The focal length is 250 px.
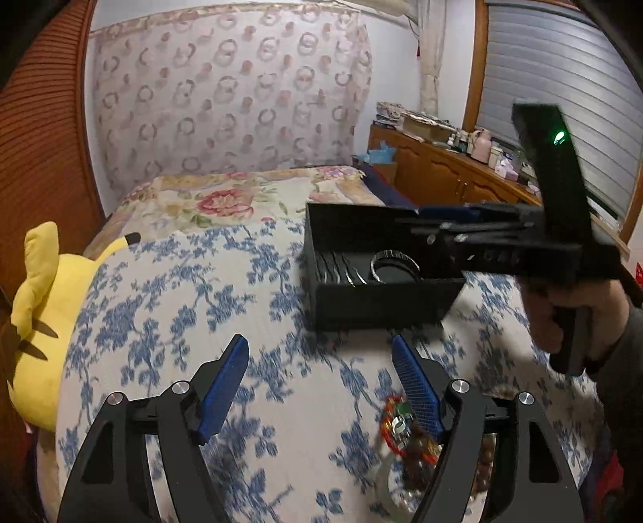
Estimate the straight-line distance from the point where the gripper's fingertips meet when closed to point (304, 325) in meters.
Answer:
0.08

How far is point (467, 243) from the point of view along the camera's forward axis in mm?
113

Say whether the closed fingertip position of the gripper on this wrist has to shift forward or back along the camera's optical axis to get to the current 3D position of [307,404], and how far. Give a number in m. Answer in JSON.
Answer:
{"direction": "forward", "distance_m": 0.025}

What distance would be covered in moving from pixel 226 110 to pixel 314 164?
921 millimetres

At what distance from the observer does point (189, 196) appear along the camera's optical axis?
1024 mm

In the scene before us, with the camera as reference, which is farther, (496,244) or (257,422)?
(257,422)

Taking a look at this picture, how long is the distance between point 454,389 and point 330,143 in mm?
2239

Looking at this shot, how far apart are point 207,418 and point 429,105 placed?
2.36m

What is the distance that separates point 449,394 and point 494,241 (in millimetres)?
83

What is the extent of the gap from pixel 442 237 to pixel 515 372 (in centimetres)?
16.9

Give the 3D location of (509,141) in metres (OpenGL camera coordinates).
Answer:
(1.379, 0.967, -1.213)

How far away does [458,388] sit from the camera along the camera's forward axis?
0.226 feet

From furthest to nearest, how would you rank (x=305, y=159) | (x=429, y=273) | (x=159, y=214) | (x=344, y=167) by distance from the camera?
(x=305, y=159) > (x=344, y=167) > (x=159, y=214) > (x=429, y=273)

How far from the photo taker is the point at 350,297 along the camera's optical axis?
0.18 m

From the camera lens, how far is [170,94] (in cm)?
121.7

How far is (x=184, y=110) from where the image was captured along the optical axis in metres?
1.35

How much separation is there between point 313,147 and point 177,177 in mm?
1256

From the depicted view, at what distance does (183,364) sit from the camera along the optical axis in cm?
16.4

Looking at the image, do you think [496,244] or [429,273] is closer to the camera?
[496,244]

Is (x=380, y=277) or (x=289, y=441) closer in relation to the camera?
(x=289, y=441)

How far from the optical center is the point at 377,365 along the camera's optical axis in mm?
183

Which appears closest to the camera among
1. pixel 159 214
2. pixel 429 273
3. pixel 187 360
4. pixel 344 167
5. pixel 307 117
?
pixel 187 360

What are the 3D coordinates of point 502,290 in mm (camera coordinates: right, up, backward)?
(242, -22, -265)

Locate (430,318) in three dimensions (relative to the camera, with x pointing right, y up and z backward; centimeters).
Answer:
(10.1, -4.2, -21.1)

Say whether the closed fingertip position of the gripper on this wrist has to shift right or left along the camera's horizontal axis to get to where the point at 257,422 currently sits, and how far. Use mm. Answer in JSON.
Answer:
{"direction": "left", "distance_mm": 42}

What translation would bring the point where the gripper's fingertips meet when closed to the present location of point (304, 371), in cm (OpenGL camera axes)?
(-1.2, -3.8, -4.5)

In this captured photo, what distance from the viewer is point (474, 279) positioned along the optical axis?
0.28m
